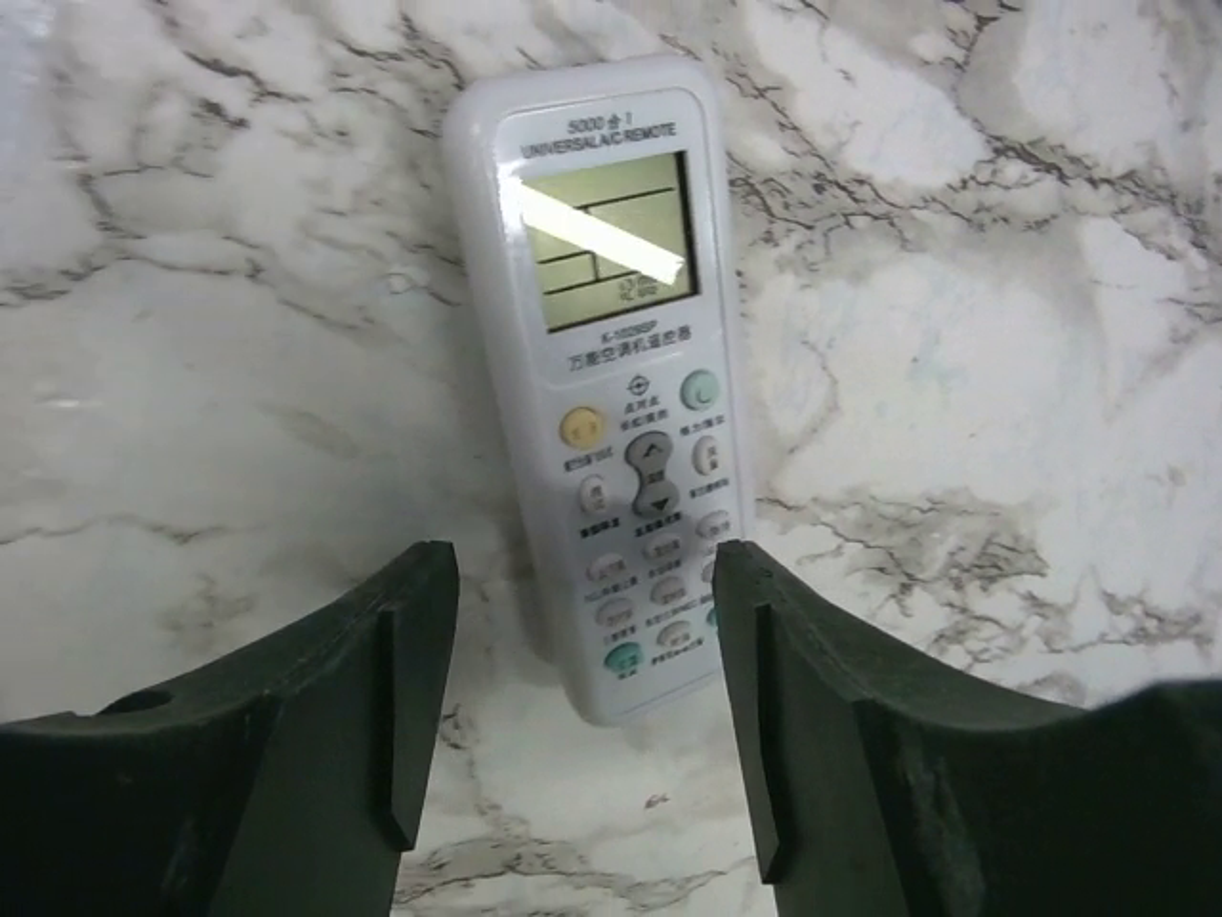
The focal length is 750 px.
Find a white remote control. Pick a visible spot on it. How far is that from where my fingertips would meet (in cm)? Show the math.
Where the fingertips would meet: at (585, 562), depth ≈ 14.9 cm
White remote control: at (587, 170), depth ≈ 12.3 cm
Forward = object depth - fingertip depth = 12.3 - 14.9 = -2.6 cm
Right of the fingertips ≈ 0.1 cm
Down from the fingertips ≈ -6.8 cm
Total distance = √(forward² + right² + down²) = √((-2.6)² + 0.1² + (-6.8)²) = 7.3 cm
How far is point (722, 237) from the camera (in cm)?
13.8
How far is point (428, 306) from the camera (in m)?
0.140
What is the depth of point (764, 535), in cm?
19.5
